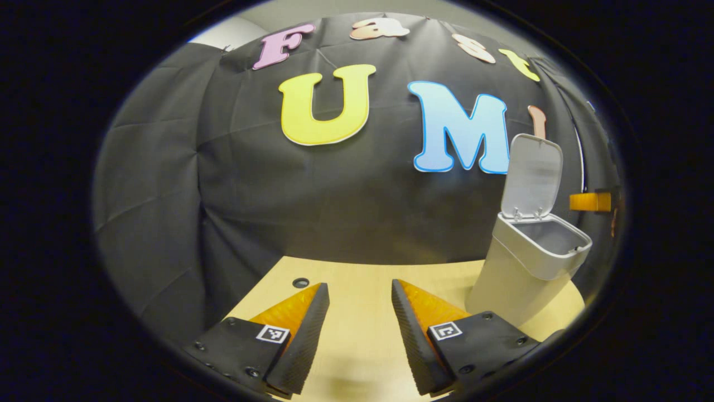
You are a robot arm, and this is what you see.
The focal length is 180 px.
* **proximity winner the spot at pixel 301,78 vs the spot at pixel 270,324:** spot at pixel 270,324
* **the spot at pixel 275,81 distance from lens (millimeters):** 461
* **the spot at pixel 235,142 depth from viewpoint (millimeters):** 542
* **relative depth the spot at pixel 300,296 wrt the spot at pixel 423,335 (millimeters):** 51
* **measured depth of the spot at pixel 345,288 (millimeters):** 513
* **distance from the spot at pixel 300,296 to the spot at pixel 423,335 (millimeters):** 93
